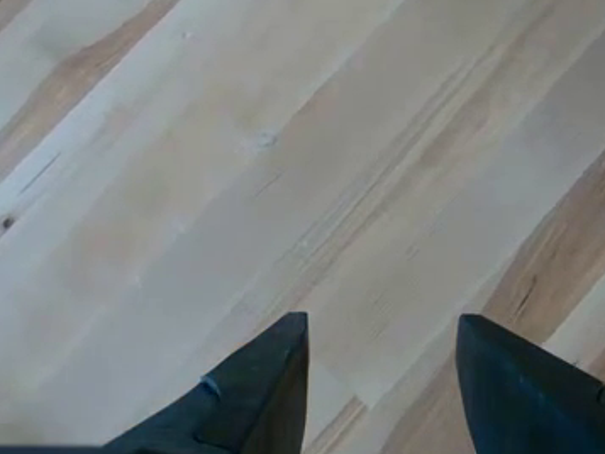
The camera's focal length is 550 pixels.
How much distance separates the camera from the surface at (388, 33) in cm? 29.7 centimeters
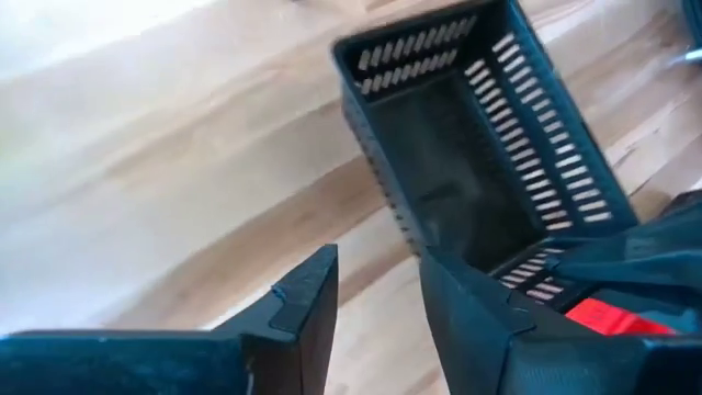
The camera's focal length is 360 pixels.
How much distance separates the camera from the surface at (89, 182) in cm? 20.8 centimeters
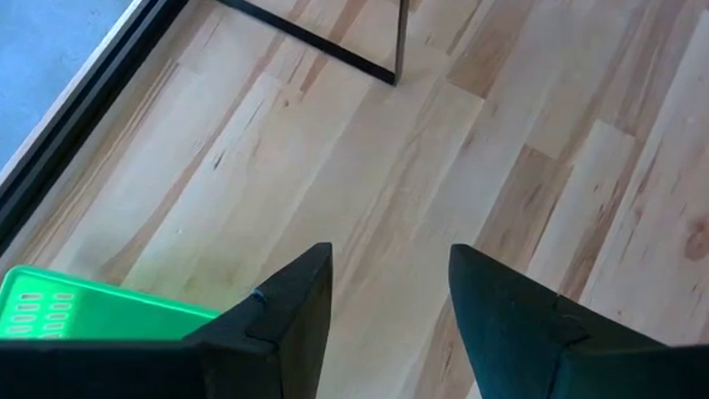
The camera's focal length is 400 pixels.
How much distance separates the camera from the surface at (74, 15) in cm? 127.0 centimeters
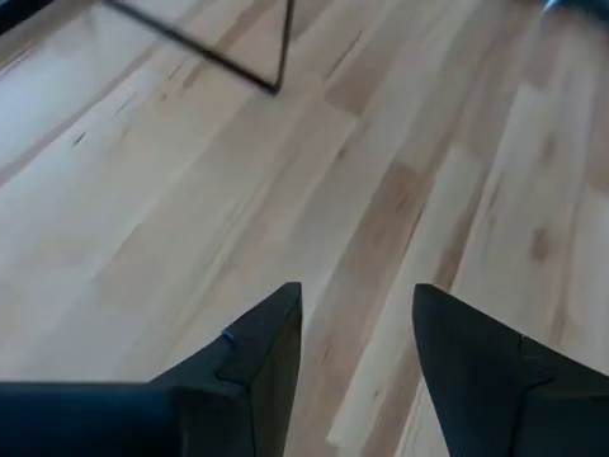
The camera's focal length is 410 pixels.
How much distance separates the camera from the surface at (468, 67) in cm? 43.8 centimeters
